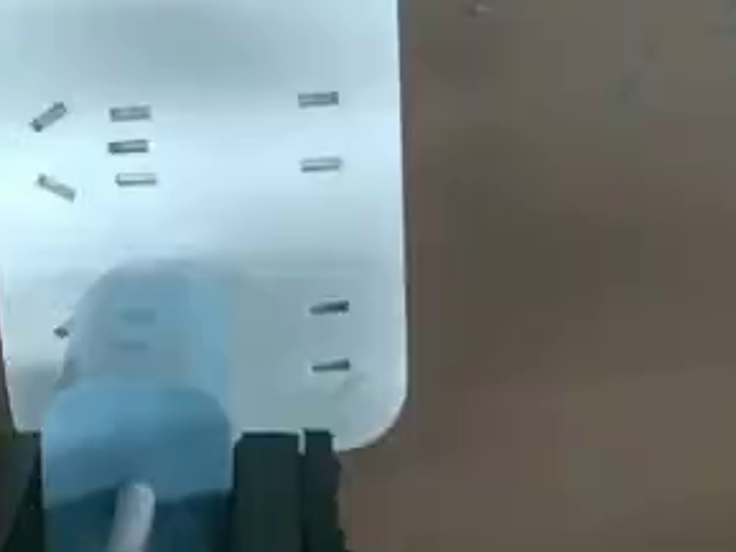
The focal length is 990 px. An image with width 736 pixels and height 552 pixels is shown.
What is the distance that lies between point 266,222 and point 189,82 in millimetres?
30

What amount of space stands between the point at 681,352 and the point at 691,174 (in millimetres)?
42

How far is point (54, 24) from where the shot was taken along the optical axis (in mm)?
168

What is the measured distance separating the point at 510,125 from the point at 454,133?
0.012 m

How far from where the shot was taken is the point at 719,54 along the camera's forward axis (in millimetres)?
219

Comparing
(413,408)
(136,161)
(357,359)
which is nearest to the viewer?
(136,161)

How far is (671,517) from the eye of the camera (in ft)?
0.841

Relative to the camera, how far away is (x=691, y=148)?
0.225 metres

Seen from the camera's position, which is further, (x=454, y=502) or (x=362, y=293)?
(x=454, y=502)

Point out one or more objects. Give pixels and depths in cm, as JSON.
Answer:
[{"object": "power strip", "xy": [189, 8], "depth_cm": 17.1}, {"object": "charger", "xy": [138, 408], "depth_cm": 13.3}]

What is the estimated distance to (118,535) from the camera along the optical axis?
0.414 feet

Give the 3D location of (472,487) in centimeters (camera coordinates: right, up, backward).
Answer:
(2.3, -4.9, -24.3)

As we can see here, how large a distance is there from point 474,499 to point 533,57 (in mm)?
104

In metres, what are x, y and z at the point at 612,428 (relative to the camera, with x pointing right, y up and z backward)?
(0.055, -0.035, -0.245)

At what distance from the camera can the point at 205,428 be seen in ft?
0.441

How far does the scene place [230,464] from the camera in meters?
0.136

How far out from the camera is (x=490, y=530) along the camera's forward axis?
9.78 inches

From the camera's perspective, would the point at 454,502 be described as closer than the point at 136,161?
No
